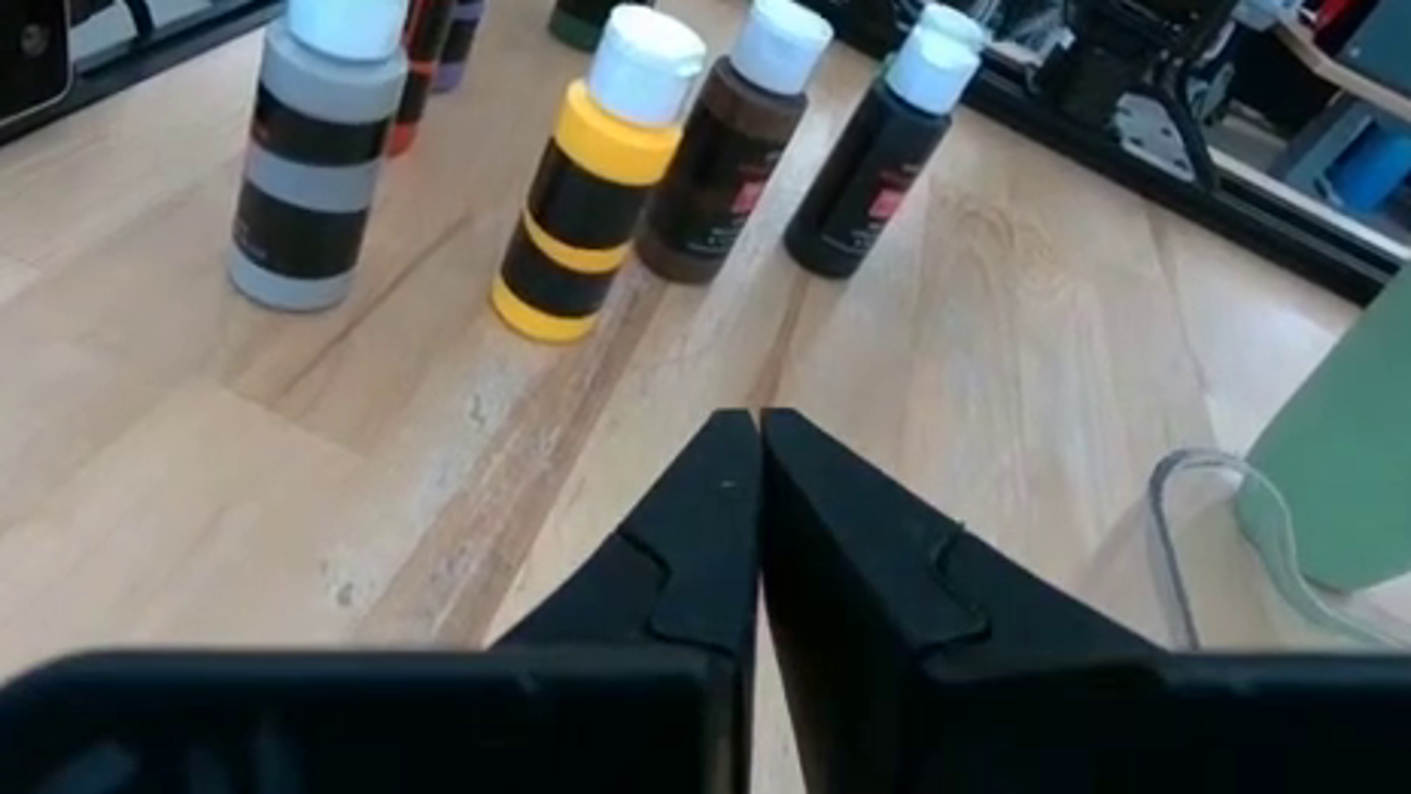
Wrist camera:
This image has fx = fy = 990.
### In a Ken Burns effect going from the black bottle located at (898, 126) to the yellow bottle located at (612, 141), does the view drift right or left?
left

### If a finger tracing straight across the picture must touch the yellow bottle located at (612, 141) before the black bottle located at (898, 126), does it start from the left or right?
left

